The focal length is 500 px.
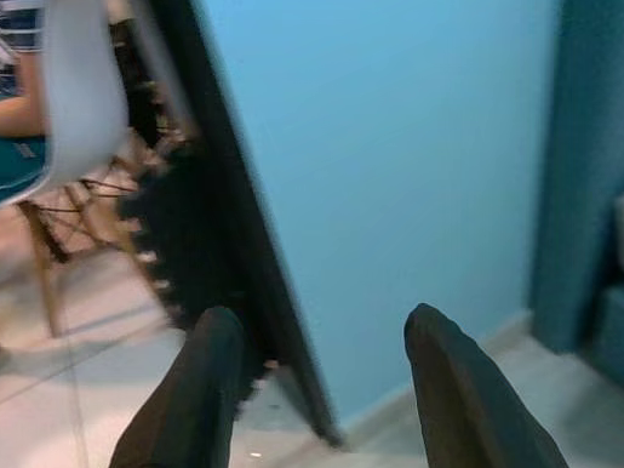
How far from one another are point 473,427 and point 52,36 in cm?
98.6

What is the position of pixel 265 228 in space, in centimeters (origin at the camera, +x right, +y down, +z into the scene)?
(-5.3, -0.6, 56.1)

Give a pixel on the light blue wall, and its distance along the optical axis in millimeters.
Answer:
(405, 141), 594 millimeters

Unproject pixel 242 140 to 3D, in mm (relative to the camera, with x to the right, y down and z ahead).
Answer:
(-69, -93, 490)

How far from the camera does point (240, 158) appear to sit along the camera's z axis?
0.502 m

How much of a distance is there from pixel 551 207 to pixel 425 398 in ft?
2.560

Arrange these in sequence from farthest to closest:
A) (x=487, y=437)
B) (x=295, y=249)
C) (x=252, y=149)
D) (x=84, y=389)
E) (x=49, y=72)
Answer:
(x=84, y=389) → (x=49, y=72) → (x=295, y=249) → (x=252, y=149) → (x=487, y=437)

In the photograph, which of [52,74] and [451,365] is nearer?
[451,365]

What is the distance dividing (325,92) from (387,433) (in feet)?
2.104

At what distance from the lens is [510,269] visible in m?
0.875

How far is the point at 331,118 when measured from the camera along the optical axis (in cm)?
52.7

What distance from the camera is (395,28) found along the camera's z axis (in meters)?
0.514

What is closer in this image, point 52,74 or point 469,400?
point 469,400

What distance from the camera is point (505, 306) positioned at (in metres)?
0.928

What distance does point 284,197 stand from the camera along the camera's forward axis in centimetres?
54.7

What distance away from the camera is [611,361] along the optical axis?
0.859m

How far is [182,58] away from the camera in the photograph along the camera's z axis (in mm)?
450

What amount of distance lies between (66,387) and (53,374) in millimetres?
67
